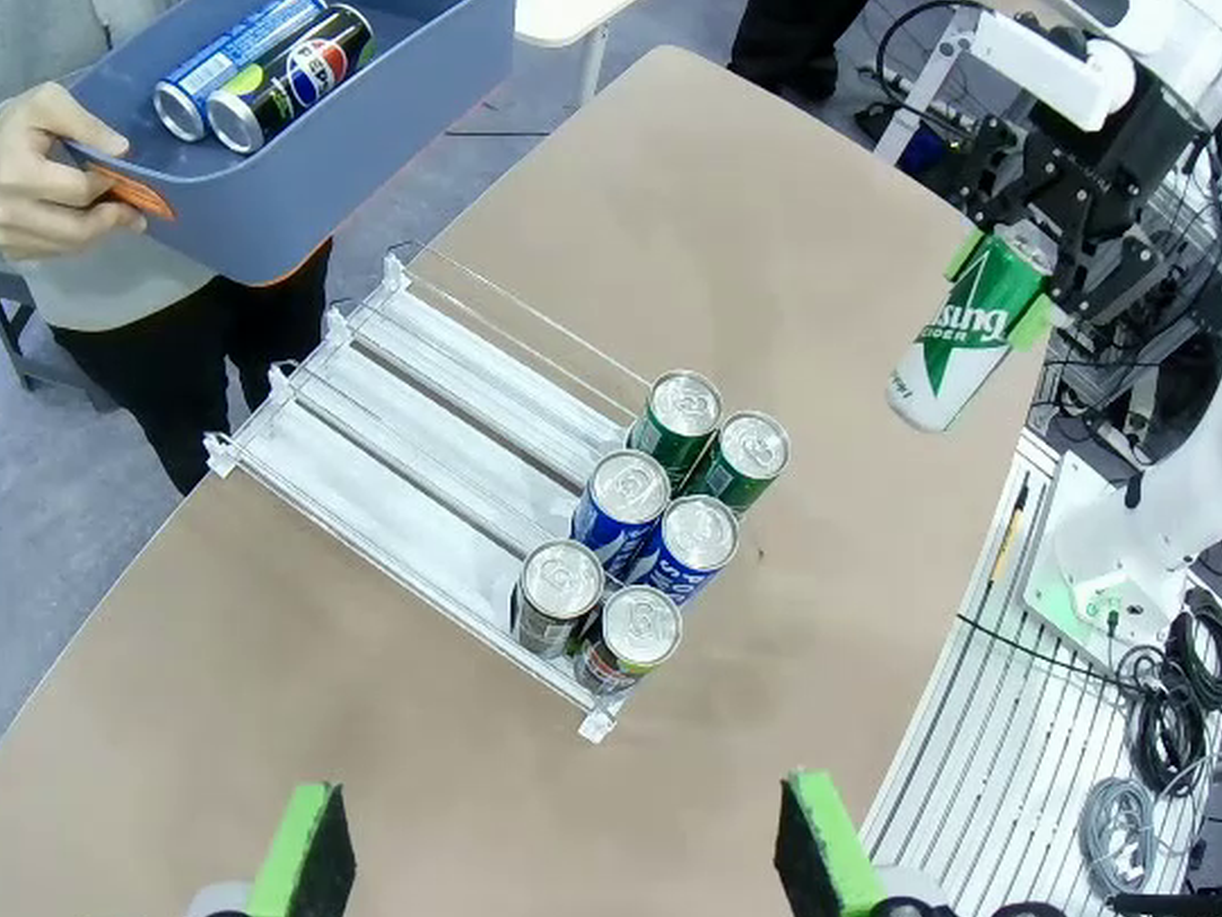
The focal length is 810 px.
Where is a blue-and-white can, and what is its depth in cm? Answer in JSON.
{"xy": [624, 498], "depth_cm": 50.8}
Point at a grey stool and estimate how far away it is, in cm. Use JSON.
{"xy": [48, 373], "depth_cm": 148.3}
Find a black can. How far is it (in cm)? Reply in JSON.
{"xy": [278, 86], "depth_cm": 44.1}
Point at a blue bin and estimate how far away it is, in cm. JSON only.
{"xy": [254, 215], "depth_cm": 39.7}
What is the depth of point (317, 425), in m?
0.64
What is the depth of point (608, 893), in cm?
55.4
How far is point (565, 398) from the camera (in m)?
0.68
